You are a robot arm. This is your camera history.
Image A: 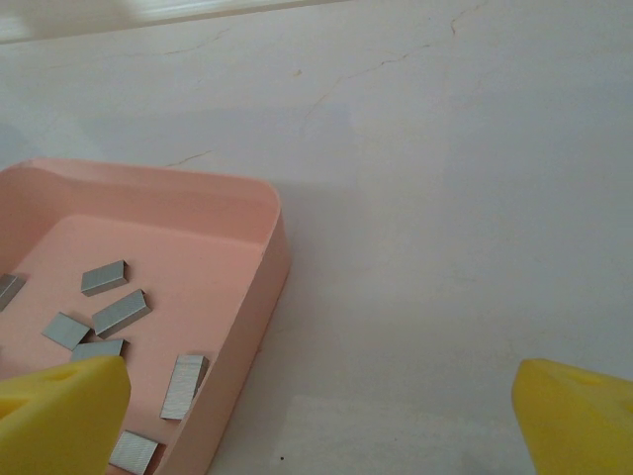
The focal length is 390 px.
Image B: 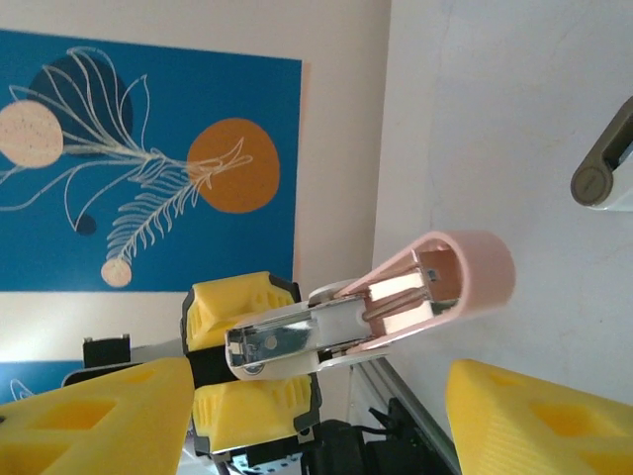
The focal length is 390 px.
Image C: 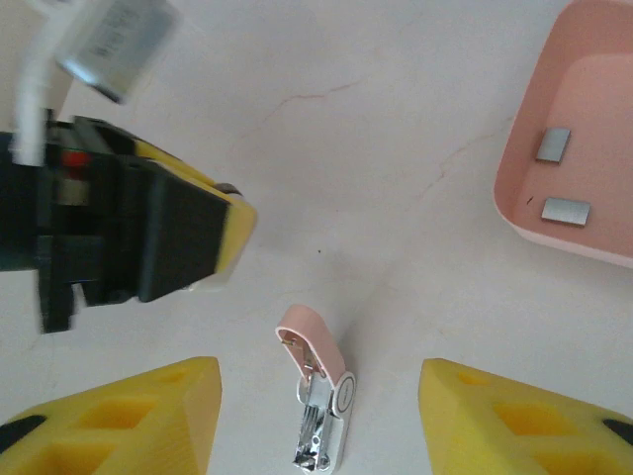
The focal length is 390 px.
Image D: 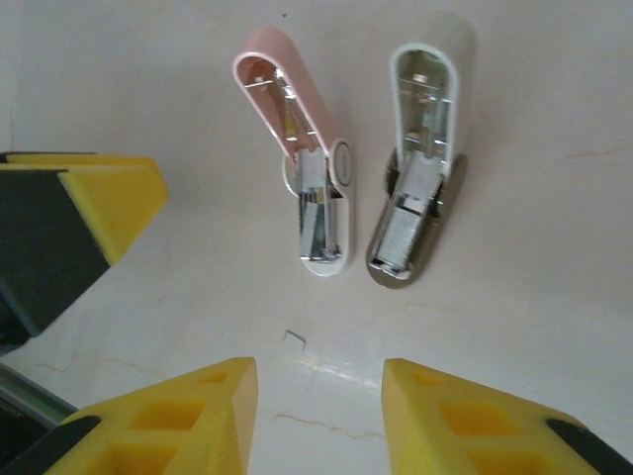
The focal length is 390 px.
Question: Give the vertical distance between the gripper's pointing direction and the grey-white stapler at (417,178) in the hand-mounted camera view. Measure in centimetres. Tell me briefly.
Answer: Just 2.2 centimeters up.

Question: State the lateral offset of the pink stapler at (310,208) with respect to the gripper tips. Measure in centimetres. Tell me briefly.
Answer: It comes to 0.5 centimeters left.

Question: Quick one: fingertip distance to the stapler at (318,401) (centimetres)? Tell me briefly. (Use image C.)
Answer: The gap is 14.7 centimeters.

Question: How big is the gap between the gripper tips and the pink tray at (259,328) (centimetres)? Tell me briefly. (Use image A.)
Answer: I'd put it at 8.0 centimeters.

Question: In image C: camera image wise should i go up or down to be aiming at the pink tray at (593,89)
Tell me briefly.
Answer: The answer is up.

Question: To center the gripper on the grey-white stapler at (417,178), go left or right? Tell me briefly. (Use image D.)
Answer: For the grey-white stapler at (417,178), it's right.

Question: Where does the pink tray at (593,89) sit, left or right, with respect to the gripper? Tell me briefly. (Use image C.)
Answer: Confirmed: right.

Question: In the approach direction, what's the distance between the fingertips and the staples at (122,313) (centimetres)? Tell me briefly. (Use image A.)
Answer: Roughly 8.3 centimeters.

